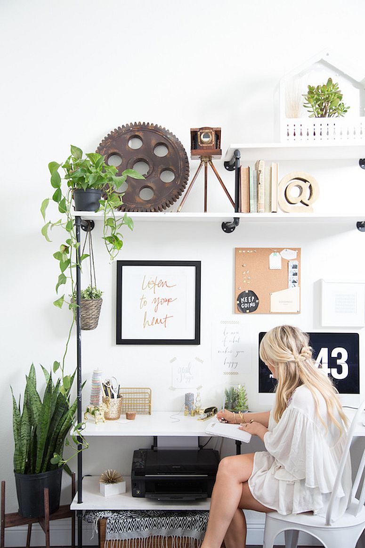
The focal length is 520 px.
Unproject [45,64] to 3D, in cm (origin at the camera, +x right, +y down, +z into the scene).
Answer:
(-68, -104, 256)

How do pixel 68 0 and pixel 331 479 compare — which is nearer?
pixel 331 479

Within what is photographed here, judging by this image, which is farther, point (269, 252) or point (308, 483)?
point (269, 252)

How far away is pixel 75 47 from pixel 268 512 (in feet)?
7.52

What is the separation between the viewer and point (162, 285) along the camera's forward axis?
2.57 metres

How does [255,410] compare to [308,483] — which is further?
[255,410]

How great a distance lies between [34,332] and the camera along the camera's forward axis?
2561mm

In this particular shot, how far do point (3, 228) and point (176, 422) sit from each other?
1.26m

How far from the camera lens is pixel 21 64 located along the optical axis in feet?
8.39

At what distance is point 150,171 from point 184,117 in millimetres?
339

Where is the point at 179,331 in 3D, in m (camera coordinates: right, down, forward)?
(-0.01, 0.29, 2.57)

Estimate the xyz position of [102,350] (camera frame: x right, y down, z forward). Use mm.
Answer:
(-397, 381, 2564)

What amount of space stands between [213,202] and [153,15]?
976 millimetres

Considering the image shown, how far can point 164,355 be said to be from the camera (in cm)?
257

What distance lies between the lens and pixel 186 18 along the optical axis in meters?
2.58

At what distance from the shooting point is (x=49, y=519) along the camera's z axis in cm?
227

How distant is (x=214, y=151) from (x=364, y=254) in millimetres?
928

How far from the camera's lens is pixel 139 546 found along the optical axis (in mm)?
2217

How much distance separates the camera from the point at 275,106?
249 cm

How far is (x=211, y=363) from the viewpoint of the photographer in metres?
2.57

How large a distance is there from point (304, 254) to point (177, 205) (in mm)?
681
